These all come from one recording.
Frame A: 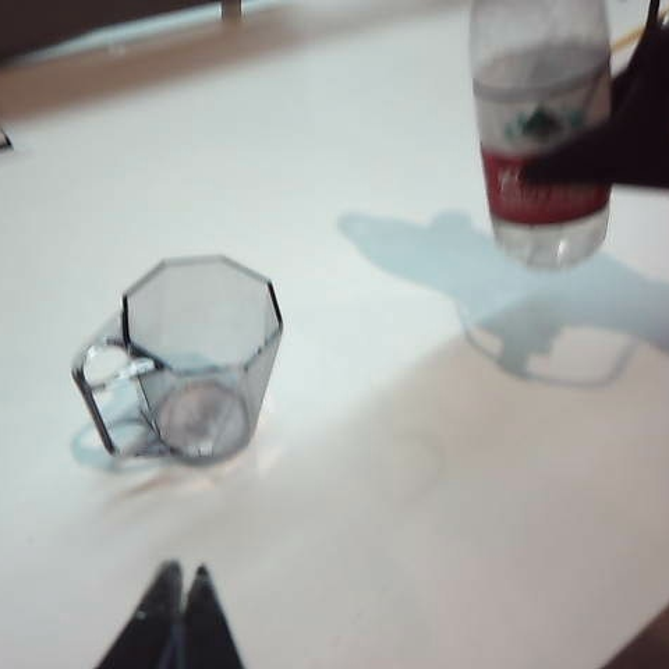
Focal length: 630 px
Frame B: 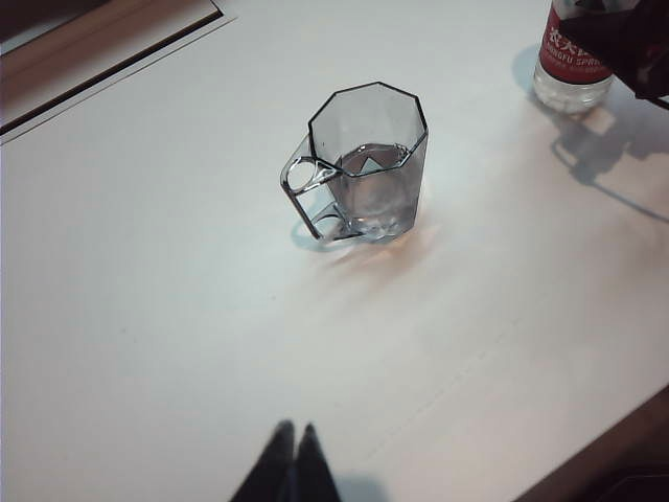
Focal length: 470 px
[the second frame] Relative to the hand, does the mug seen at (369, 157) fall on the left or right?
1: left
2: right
2
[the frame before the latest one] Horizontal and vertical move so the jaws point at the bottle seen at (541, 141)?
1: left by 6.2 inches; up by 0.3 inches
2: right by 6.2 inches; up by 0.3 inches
2
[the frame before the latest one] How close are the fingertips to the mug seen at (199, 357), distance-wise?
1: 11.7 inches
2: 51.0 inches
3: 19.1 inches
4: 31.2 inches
1
